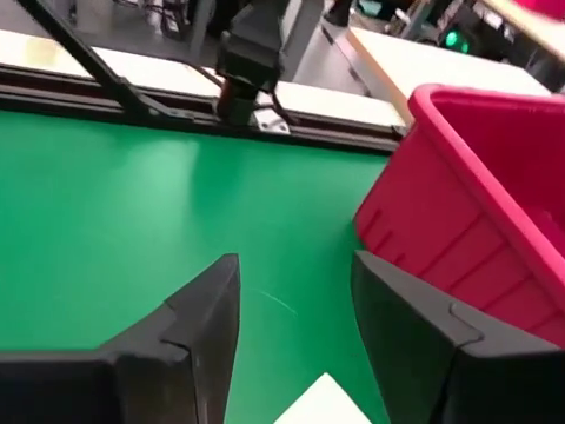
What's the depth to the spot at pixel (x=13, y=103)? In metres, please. 0.455
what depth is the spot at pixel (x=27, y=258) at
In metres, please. 0.348
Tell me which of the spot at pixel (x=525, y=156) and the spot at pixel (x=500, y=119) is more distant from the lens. spot at pixel (x=525, y=156)
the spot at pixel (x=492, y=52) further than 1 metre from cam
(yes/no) yes
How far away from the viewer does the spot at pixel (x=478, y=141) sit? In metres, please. 0.500
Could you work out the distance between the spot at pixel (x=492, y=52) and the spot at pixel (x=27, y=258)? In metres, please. 3.711
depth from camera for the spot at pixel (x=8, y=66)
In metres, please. 0.478
